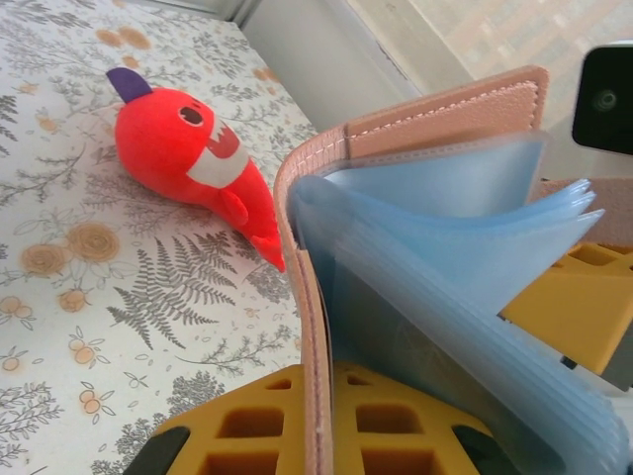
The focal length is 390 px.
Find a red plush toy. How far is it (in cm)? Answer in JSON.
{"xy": [193, 158], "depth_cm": 34.5}
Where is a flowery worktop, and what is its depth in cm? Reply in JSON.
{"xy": [79, 297], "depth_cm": 30.4}
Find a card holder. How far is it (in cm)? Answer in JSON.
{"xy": [435, 109], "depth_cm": 10.0}
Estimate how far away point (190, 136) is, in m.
0.35
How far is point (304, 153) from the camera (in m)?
0.09
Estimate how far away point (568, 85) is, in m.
0.60
